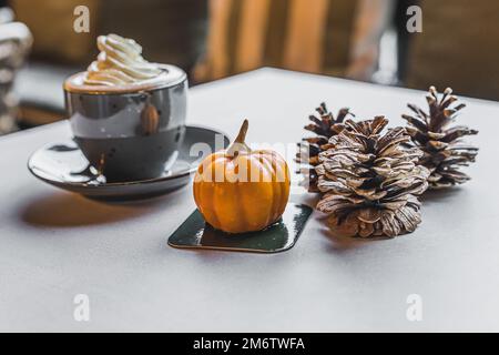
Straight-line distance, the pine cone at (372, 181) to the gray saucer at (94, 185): 0.19 meters.
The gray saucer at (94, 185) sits 0.74 meters from the camera.
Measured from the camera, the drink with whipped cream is 0.77 meters away.
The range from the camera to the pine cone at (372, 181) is 0.70 meters.
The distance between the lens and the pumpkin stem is 0.71 meters.
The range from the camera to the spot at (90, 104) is 0.77 meters.
